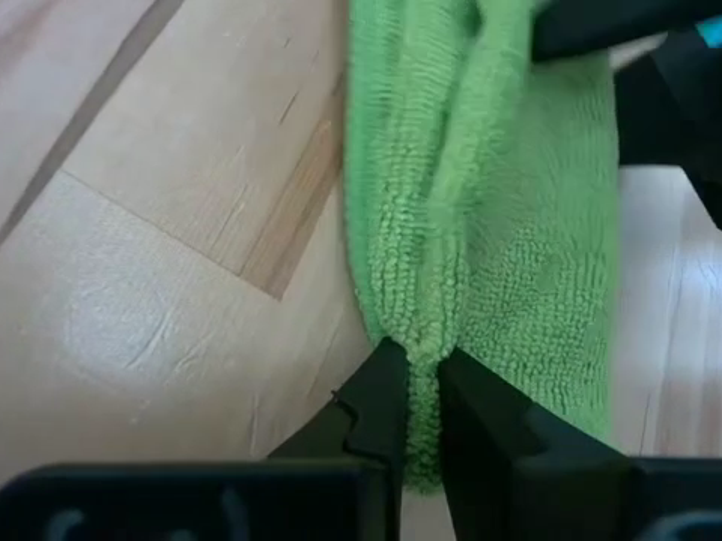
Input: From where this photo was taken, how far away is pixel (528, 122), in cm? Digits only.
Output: 12.7
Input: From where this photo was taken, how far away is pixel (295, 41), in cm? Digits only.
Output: 10.7
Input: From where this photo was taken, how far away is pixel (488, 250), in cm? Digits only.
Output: 12.1
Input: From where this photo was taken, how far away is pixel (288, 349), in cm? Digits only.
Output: 10.2
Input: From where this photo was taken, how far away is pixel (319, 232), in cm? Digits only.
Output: 10.8
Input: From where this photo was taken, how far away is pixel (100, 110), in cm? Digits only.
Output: 8.5
